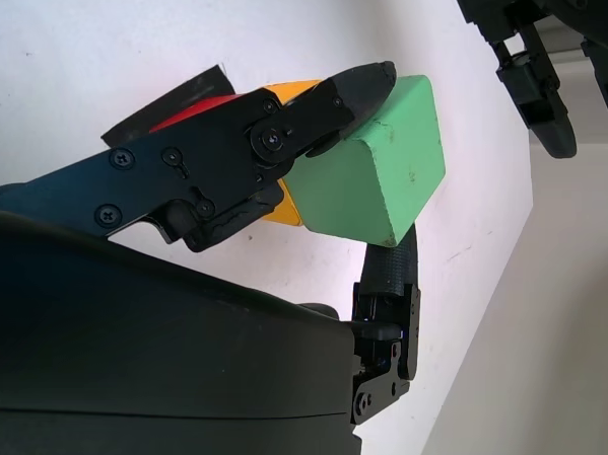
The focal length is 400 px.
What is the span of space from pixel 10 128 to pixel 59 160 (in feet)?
0.07

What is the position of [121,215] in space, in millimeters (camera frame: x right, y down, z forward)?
(-32, -2, 72)

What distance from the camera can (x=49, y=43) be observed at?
18.3 cm

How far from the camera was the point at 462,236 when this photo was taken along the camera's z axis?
597 millimetres

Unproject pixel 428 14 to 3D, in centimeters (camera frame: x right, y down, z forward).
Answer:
(13.8, -23.6, 43.4)

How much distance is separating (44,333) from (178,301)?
0.02 m

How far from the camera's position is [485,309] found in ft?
2.43

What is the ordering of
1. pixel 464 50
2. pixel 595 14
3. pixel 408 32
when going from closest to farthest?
pixel 595 14 < pixel 408 32 < pixel 464 50

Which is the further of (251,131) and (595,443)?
(595,443)

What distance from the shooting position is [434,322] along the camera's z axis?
0.56 meters

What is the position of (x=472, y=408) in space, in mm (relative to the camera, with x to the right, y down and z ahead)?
(279, 301, 645)

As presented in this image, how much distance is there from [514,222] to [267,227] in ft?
2.22

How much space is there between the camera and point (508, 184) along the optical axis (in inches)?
28.84

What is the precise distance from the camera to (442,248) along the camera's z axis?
54.7cm

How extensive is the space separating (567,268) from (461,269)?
28.9cm

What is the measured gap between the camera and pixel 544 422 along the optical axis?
594 mm

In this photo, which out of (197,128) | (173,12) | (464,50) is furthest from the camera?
(464,50)

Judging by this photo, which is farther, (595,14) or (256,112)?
(595,14)

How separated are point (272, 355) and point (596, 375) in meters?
0.73

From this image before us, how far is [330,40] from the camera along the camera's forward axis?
32.3cm

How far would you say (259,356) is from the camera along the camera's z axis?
0.07 metres

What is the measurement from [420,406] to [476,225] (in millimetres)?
294

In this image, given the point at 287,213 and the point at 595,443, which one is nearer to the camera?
the point at 287,213
